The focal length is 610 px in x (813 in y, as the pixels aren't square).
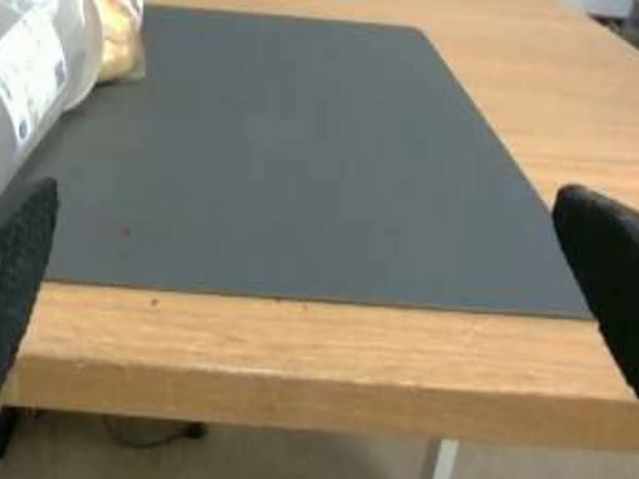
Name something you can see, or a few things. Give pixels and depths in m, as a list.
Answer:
- dark mat (301, 146): 0.381 m

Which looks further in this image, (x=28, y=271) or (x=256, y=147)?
(x=256, y=147)

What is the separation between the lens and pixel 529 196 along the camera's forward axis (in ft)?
1.204

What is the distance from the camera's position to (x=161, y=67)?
17.72 inches

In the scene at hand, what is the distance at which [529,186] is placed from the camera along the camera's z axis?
1.241 ft

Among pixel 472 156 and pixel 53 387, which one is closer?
pixel 53 387

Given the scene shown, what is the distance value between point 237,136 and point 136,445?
87.8 cm

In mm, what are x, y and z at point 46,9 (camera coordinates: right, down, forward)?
(-141, -89, 296)

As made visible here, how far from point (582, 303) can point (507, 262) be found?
3.5 centimetres

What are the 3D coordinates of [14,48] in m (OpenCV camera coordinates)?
(-0.142, -0.067, 0.267)

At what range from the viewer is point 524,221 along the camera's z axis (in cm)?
34.3

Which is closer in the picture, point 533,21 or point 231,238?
point 231,238

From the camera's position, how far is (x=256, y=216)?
1.025 feet

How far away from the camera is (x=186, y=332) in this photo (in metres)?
0.241

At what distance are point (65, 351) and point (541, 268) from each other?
0.221m

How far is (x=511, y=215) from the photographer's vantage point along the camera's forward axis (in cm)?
34.9

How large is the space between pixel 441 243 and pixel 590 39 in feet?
1.448

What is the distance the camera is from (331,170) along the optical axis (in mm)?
362
